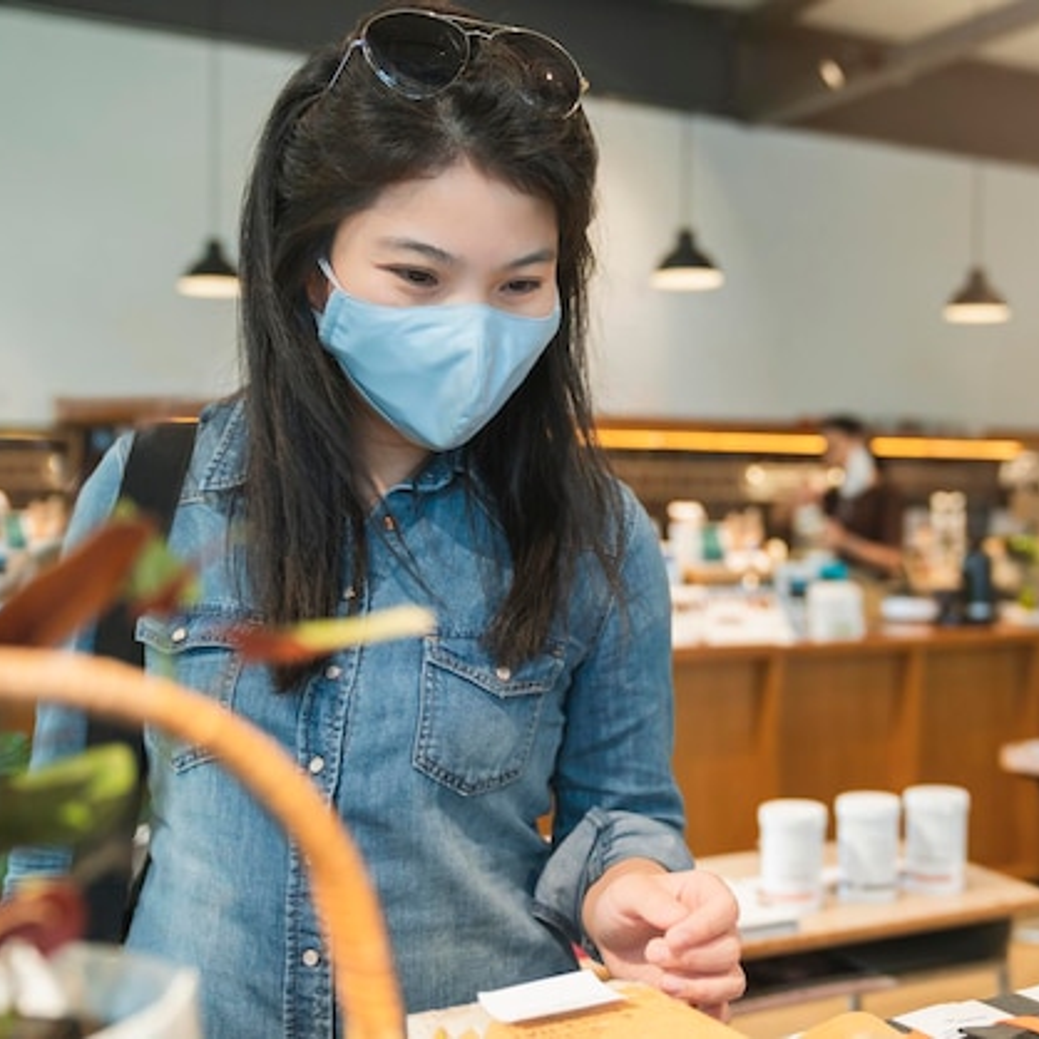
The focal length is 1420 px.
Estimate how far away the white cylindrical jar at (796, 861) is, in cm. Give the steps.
Edge pixels: (792, 798), (792, 907)
True size ≈ 21.3 cm
Size in pixels = 907 - 798 = 109 px
Distance = focal length · true size / size in pixels = 1420 · 21.3 / 109 = 277.5 cm
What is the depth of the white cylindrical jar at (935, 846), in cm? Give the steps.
Edge pixels: (935, 784), (935, 894)
True size ≈ 22.4 cm
Size in pixels = 894 - 784 = 110 px
Distance = focal length · true size / size in pixels = 1420 · 22.4 / 110 = 289.2 cm
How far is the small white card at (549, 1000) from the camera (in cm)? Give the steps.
Edge pixels: (483, 1012), (610, 985)
True size ≈ 9.1 cm
Size in pixels = √((610 - 483)² + (1012 - 985)²) = 130 px
Distance = focal length · true size / size in pixels = 1420 · 9.1 / 130 = 99.4 cm
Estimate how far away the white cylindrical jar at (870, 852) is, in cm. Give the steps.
Edge pixels: (867, 790), (866, 900)
True size ≈ 22.1 cm
Size in pixels = √((867 - 866)² + (900 - 790)²) = 110 px
Distance = focal length · true size / size in pixels = 1420 · 22.1 / 110 = 285.3 cm
